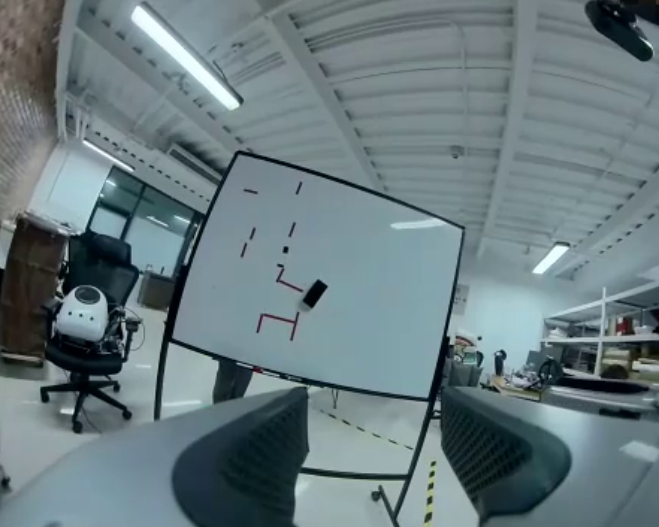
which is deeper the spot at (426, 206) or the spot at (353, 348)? The spot at (426, 206).
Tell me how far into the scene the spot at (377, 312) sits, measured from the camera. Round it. Around 3 ft.
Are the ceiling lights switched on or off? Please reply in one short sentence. The ceiling lights are switched on.
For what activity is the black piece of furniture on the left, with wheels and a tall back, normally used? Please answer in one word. Sitting
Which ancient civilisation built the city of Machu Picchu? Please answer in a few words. The Inca civilisation
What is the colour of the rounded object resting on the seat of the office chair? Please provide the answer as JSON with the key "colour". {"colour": "white"}
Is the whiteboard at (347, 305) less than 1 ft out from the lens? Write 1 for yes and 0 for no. 0
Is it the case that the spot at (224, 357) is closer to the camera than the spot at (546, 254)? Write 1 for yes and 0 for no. 1
